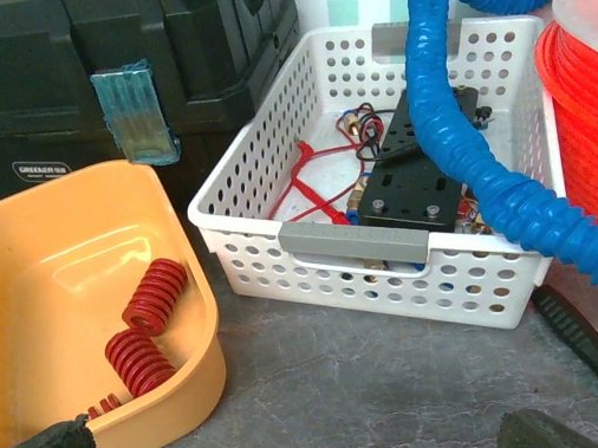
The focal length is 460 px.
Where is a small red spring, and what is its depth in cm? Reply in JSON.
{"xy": [149, 307], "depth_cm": 30.7}
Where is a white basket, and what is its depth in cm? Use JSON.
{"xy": [478, 280], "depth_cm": 25.1}
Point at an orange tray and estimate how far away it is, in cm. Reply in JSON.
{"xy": [39, 274], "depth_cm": 38.5}
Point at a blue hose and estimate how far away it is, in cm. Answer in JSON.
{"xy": [535, 219], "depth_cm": 19.5}
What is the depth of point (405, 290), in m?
0.275
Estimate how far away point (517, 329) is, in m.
0.280
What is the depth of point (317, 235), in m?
0.245
